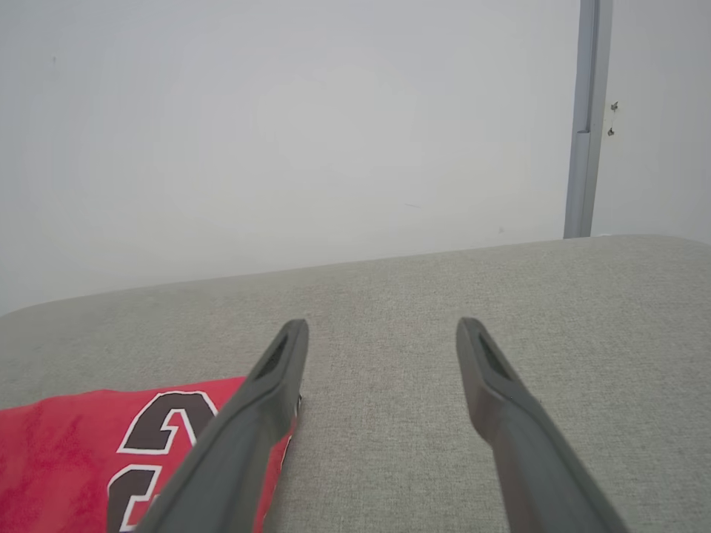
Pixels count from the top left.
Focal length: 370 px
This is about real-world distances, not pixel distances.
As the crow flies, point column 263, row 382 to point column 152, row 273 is 758 mm.
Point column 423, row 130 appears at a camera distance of 562 mm.
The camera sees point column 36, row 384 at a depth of 375 mm.
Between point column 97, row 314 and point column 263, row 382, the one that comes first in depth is point column 263, row 382.
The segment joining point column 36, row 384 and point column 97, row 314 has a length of 134 mm.
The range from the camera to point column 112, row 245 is 722 mm.
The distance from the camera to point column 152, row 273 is 742 mm.
